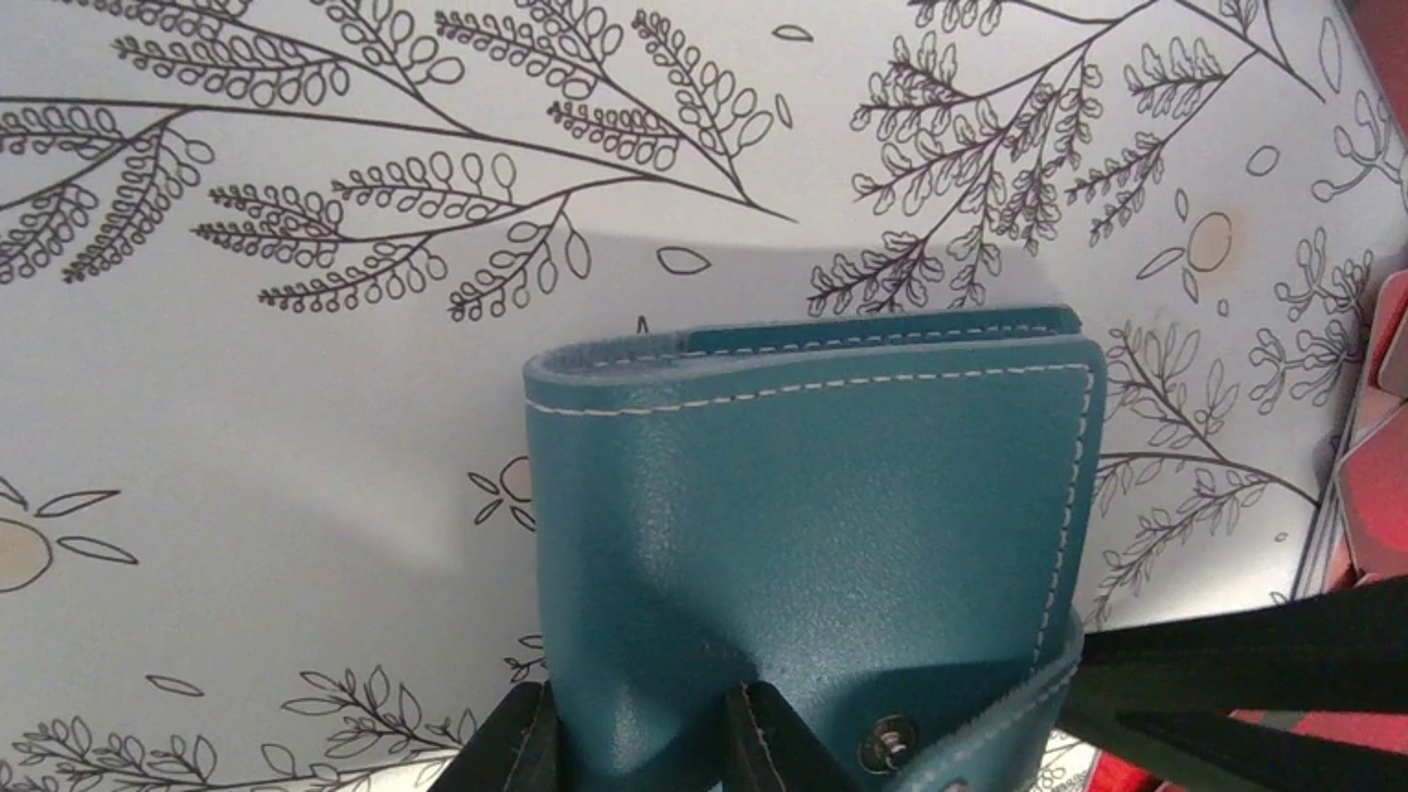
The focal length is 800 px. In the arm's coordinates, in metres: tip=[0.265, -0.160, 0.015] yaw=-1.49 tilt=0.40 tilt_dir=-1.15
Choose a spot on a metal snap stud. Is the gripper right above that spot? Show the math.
Metal snap stud: at (890, 739)
Spot straight below the gripper: (647, 726)
Gap right in the picture ≈ 0.031 m
Gap up in the picture ≈ -0.008 m
Picture right, in the arm's axes = (cos(yaw), sin(yaw)) = (cos(-1.49), sin(-1.49)) = (0.081, -0.997)
Picture up, in the arm's axes = (-sin(yaw), cos(yaw)) = (0.997, 0.081)
Move = gap right * picture right + gap up * picture up = 0.031 * (0.081, -0.997) + (-0.008) * (0.997, 0.081) = (-0.005, -0.032) m
New position = tip + move = (0.265, -0.160) + (-0.005, -0.032) = (0.260, -0.192) m
Length of the move = sqrt((-0.005)^2 + (-0.032)^2) = 0.032 m
Lined up (within 0.02 m)? 0.032 >= 0.02, so no
